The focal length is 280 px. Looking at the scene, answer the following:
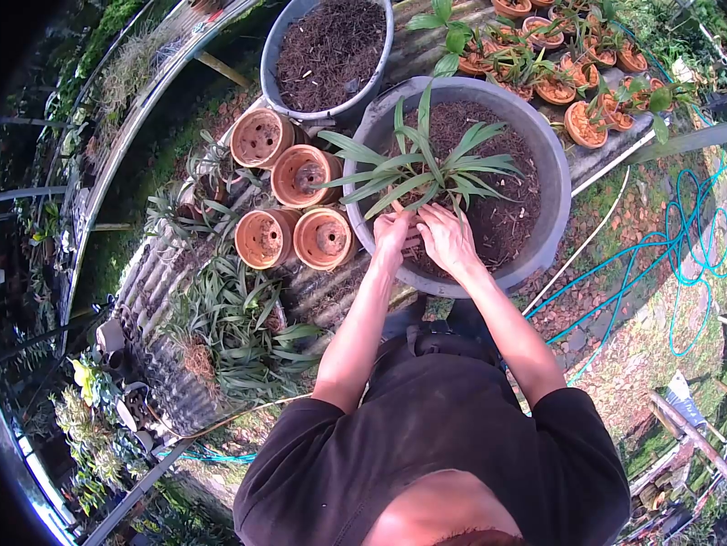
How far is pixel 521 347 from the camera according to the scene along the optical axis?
0.374 metres

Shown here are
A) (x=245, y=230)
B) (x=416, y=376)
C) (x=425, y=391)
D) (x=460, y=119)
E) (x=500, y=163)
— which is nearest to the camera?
(x=425, y=391)

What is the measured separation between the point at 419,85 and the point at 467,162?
28.0cm

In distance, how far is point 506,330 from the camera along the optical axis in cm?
40.1

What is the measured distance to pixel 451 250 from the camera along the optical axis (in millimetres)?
460

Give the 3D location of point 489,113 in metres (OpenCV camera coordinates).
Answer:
(0.309, -0.413, 0.576)

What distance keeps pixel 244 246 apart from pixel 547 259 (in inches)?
29.67

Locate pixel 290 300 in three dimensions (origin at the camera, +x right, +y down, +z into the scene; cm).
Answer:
(-25.6, 9.5, 95.8)

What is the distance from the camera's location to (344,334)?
0.456 meters

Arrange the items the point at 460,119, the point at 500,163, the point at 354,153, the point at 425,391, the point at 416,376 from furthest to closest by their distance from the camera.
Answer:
1. the point at 460,119
2. the point at 354,153
3. the point at 500,163
4. the point at 416,376
5. the point at 425,391

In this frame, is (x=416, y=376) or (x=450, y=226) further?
(x=450, y=226)

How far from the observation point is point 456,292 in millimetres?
596

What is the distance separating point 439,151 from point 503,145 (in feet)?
0.546

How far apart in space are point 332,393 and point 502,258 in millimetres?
483

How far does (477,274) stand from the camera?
0.449 m

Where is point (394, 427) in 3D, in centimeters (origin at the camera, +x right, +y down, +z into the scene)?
(2.9, 16.1, 25.9)

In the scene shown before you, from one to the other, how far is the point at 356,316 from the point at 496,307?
9.15 inches

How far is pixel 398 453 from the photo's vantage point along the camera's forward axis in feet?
0.741

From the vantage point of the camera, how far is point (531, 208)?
0.595m

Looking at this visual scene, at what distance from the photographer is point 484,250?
0.637 metres

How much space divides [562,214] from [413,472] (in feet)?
1.998

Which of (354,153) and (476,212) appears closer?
(354,153)

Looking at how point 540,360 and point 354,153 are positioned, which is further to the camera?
point 354,153
